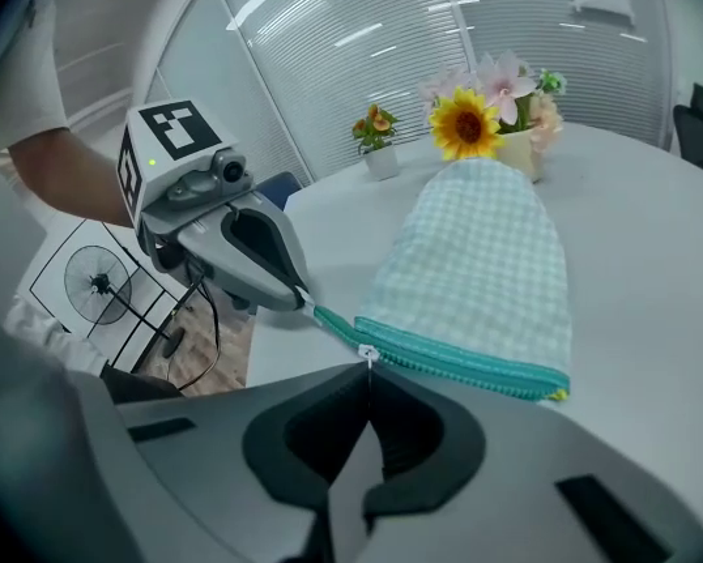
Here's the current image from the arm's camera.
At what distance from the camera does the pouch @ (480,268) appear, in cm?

12.1

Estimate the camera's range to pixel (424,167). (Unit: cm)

37.5

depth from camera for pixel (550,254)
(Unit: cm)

9.7

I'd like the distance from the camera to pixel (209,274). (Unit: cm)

12.5

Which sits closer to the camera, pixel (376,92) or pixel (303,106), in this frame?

pixel (376,92)

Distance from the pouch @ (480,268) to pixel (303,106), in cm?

137.7

